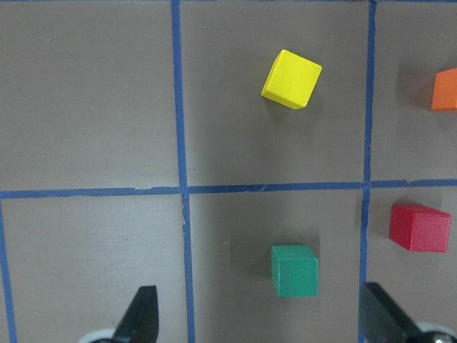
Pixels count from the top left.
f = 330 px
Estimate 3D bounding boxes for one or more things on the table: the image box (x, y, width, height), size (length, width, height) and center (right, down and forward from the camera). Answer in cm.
1. green cube: [271, 246, 47, 51], [5.2, 5.0, 5.1], [8.0, 12.3, 42.3] cm
2. red cube: [389, 205, 62, 47], [5.2, 5.1, 5.0], [24.2, 6.9, 42.5] cm

